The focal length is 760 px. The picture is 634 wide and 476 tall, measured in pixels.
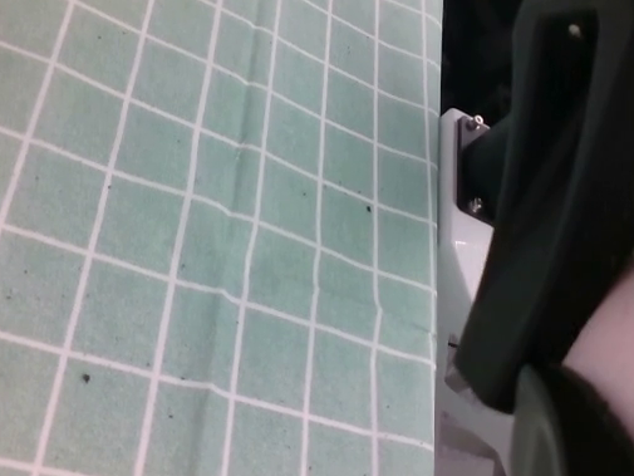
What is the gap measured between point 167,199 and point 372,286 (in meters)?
0.118

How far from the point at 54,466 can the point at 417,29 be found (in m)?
0.392

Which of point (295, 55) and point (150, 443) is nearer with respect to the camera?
point (150, 443)

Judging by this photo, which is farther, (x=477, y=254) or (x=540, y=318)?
(x=477, y=254)

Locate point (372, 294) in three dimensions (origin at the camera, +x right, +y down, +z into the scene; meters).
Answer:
(0.029, 0.030, 0.409)

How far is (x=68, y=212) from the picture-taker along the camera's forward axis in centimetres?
34.9

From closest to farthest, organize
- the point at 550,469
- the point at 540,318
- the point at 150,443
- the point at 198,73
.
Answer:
the point at 550,469
the point at 540,318
the point at 150,443
the point at 198,73

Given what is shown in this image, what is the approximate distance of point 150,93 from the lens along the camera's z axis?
40.8 centimetres

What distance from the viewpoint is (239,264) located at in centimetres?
38.5

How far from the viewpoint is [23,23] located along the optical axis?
0.382 metres

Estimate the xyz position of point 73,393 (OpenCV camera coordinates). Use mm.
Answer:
(-100, 64, 312)

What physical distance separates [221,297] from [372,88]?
7.64 inches

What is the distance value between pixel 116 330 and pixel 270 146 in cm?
14.7

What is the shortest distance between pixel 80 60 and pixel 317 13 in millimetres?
178

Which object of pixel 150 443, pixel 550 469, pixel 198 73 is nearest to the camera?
pixel 550 469

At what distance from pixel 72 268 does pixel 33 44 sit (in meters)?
0.122

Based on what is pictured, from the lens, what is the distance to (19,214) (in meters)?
0.334

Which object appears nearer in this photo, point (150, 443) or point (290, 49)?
point (150, 443)

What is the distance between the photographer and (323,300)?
15.51 inches

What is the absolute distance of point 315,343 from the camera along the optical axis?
0.381 meters

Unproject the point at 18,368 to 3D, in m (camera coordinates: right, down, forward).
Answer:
(-0.119, 0.052, 0.303)

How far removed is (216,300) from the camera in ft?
1.217

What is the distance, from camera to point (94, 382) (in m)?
0.319
